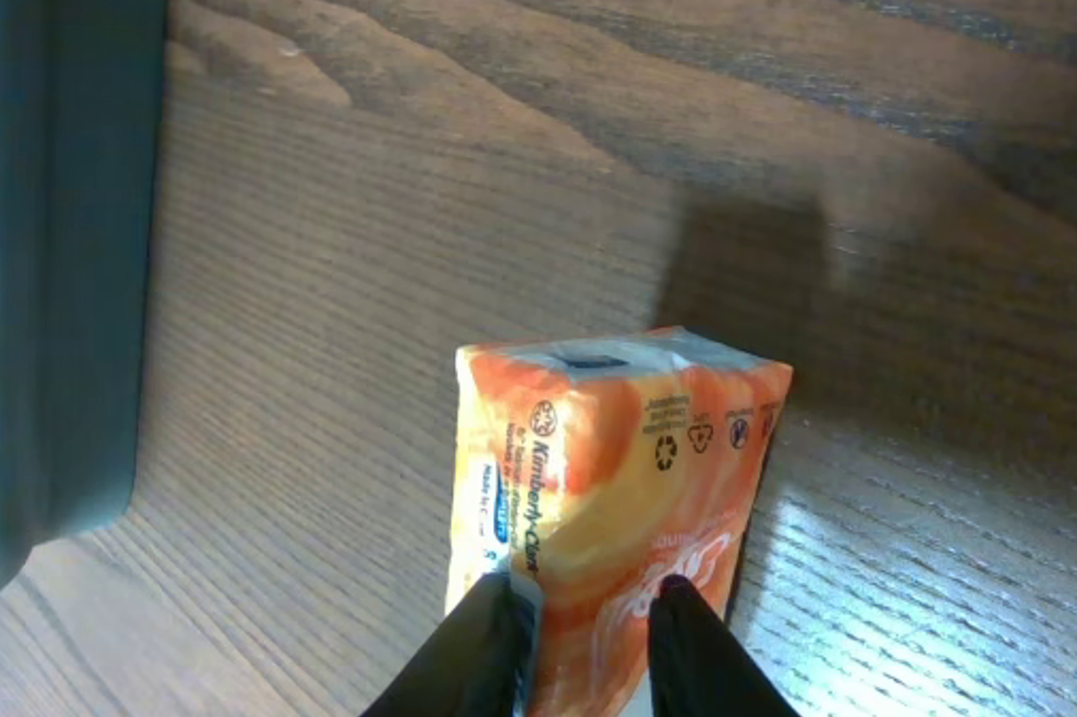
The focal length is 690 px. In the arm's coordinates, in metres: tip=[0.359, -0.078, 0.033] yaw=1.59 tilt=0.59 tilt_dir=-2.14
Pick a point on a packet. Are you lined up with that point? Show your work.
Packet: at (616, 428)
Going straight down, the gripper lands at: (568, 613)
Error right in the picture ≈ 0.009 m
Error up in the picture ≈ 0.027 m
Picture right, in the arm's axes = (cos(yaw), sin(yaw)) = (cos(1.59), sin(1.59)) = (-0.019, 1.000)
Picture up, in the arm's axes = (-sin(yaw), cos(yaw)) = (-1.000, -0.019)
Move = error right × picture right + error up × picture up = 0.009 × (-0.019, 1.000) + 0.027 × (-1.000, -0.019) = (-0.027, 0.008) m
Target = tip + move = (0.359, -0.078) + (-0.027, 0.008) = (0.332, -0.070) m
Length of the move = √((-0.027)² + 0.008²) = 0.028 m
Lined up (within 0.02 m)? 0.028 ≥ 0.02, so no
